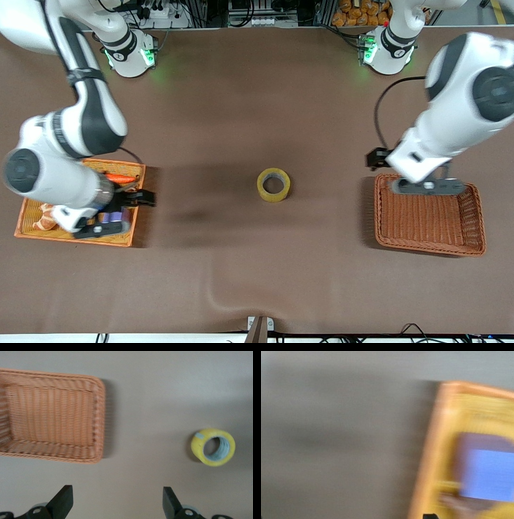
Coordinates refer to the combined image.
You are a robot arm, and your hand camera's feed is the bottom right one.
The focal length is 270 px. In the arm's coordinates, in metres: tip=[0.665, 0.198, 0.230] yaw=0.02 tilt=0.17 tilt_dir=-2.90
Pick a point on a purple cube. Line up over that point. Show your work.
Purple cube: pixel (496, 475)
Spot straight below the gripper: (378, 439)
Gap right in the picture ≈ 0.137 m
Gap up in the picture ≈ -0.024 m
Picture right, in the arm's axes = (cos(yaw), sin(yaw)) = (cos(0.02), sin(0.02)) = (1.000, 0.020)
Picture up, in the arm's axes = (-sin(yaw), cos(yaw)) = (-0.020, 1.000)
Move = gap right × picture right + gap up × picture up = 0.137 × (1.000, 0.020) + (-0.024) × (-0.020, 1.000) = (0.137, -0.021) m
New position = tip + move = (0.665, 0.198) + (0.137, -0.021) = (0.802, 0.177) m
Distance to move = √(0.137² + (-0.021)²) = 0.139 m
Lined up before moving (within 0.02 m)? 0.139 ≥ 0.02, so no
